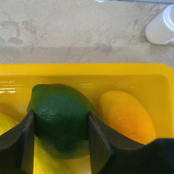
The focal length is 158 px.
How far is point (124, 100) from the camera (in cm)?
15.9
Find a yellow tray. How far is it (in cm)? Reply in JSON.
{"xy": [53, 69], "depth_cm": 14.4}
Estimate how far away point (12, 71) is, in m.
0.14
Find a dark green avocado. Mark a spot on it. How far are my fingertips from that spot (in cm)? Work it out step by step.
Where the fingertips would meet: pixel (62, 117), depth ≈ 14.8 cm
Dark green avocado: pixel (60, 112), depth ≈ 12.8 cm
Ahead = object depth - fingertip depth = 12.8 - 14.8 = -2.0 cm
Right of the fingertips ≈ -0.1 cm
Down from the fingertips ≈ -0.7 cm
Distance = sqrt(ahead^2 + right^2 + down^2) = sqrt((-2.0)^2 + (-0.1)^2 + (-0.7)^2) = 2.1 cm
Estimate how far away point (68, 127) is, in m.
0.13
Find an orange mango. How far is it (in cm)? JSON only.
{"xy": [126, 116], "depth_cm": 15.3}
